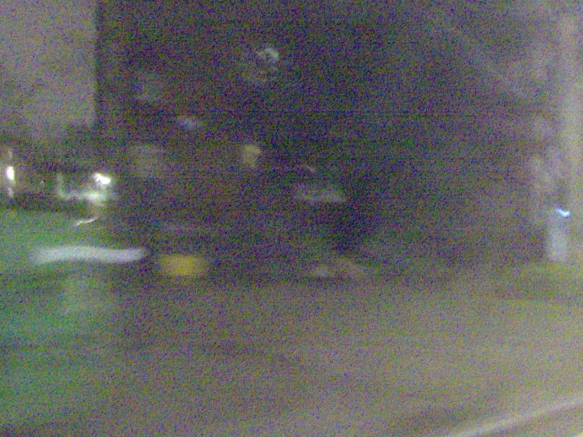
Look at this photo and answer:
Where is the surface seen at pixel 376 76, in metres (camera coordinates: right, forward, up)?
(1.87, 15.01, 2.99)

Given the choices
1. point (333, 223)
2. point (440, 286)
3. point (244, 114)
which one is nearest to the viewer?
point (440, 286)

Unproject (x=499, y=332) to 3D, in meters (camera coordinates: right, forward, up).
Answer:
(2.66, 8.62, -1.42)

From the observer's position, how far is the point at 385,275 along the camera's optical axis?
15338mm

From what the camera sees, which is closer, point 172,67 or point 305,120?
point 305,120

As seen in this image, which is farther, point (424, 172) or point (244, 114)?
point (244, 114)

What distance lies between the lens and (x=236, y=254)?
18.5 metres

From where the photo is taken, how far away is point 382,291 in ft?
41.1

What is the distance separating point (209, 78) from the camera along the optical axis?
1919 centimetres

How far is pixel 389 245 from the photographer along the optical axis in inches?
615

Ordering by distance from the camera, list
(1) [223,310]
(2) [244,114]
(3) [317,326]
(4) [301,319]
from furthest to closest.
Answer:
(2) [244,114] > (1) [223,310] > (4) [301,319] > (3) [317,326]

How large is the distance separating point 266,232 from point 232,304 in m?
7.28

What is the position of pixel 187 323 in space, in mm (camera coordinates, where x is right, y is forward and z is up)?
(-1355, 9544, -1347)

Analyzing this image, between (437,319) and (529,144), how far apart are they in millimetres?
9077

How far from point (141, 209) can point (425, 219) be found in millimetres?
13701

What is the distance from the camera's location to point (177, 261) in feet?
50.7

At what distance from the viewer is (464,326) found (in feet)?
29.8

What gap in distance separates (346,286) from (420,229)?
132 inches

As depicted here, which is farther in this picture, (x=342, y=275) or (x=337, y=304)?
(x=342, y=275)

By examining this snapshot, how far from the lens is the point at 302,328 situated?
30.0 ft

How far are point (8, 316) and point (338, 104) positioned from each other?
1053 cm

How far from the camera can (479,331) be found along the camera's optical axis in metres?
8.61

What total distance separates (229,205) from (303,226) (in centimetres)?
380
